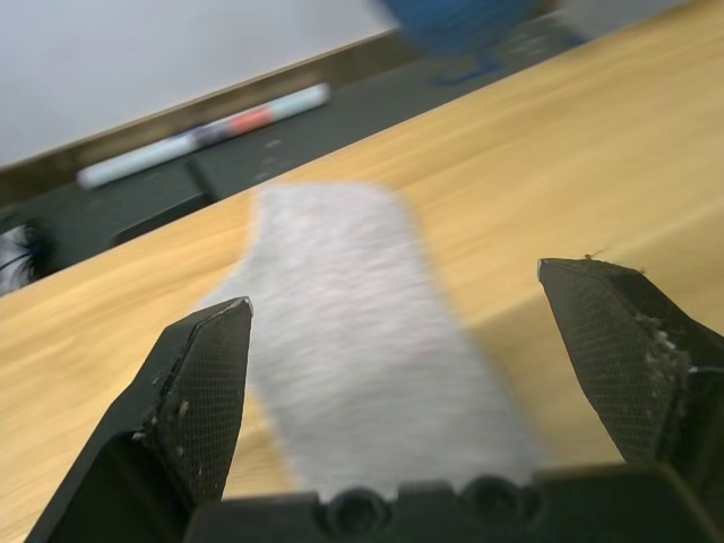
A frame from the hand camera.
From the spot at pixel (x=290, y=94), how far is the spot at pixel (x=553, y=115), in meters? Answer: 0.978
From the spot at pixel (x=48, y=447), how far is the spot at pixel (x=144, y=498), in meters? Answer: 0.139
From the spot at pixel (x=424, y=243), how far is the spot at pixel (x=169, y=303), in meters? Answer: 0.111
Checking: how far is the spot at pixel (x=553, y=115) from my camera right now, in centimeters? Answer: 21.9
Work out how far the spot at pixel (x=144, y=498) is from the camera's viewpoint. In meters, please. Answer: 0.064
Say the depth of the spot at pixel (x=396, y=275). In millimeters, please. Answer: 181
